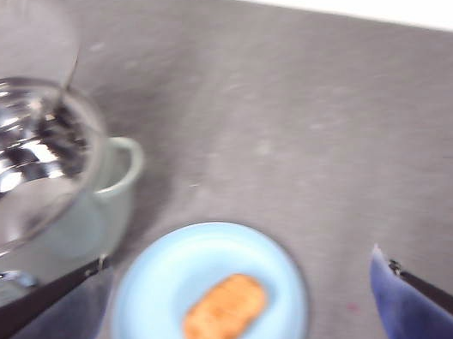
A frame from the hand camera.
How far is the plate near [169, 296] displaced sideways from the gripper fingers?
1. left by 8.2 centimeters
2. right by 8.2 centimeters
1
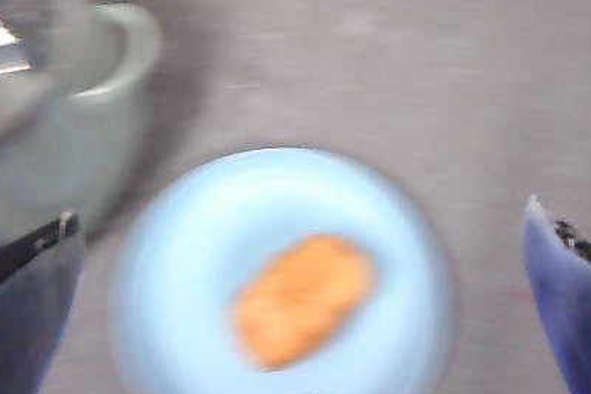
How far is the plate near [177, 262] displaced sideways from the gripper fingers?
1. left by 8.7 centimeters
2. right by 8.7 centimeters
1
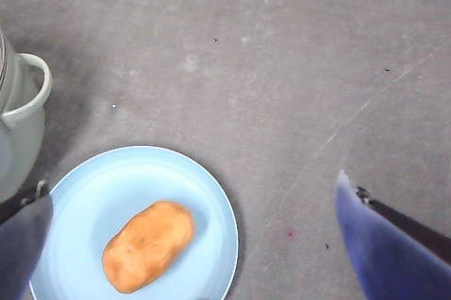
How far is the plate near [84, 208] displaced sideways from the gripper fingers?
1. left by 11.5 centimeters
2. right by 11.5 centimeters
1
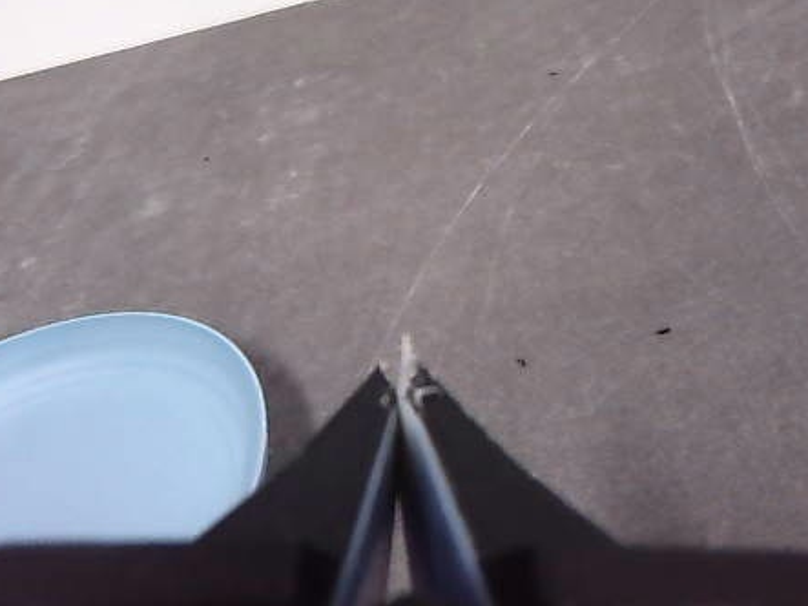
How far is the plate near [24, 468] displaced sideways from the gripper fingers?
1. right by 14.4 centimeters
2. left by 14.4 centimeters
2
